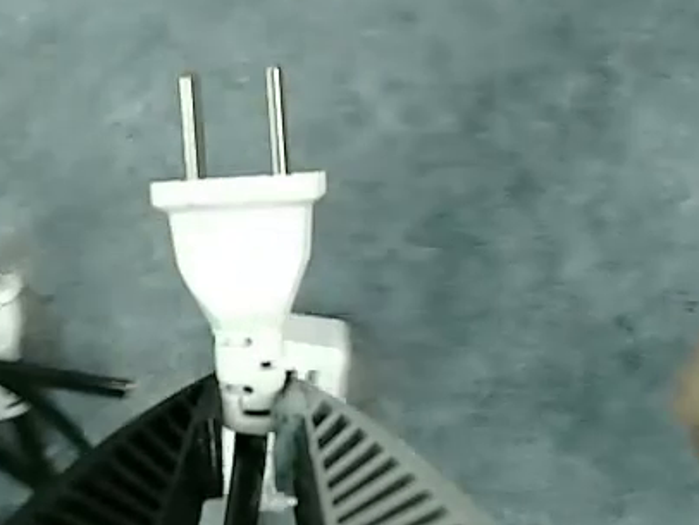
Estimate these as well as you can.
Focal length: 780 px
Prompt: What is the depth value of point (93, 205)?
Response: 197 mm

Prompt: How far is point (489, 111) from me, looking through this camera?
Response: 193 mm

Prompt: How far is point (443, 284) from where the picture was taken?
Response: 206 mm

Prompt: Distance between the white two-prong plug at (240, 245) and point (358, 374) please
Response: 104 mm

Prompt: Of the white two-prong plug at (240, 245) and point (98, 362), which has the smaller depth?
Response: the white two-prong plug at (240, 245)

